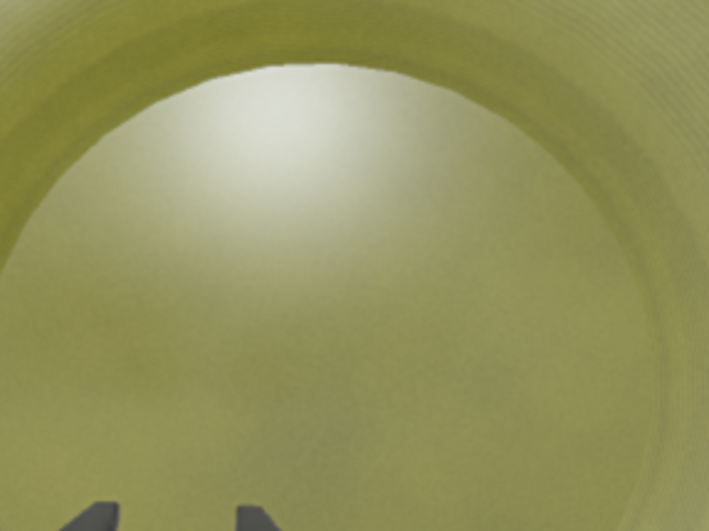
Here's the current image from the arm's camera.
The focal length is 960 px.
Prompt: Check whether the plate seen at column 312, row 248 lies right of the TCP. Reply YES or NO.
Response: YES.

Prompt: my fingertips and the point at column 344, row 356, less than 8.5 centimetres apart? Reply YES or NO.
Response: YES.

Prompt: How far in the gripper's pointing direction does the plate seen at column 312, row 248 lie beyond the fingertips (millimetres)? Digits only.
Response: 26

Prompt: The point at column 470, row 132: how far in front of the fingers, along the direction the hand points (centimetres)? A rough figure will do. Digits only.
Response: 3

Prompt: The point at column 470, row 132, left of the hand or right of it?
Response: right

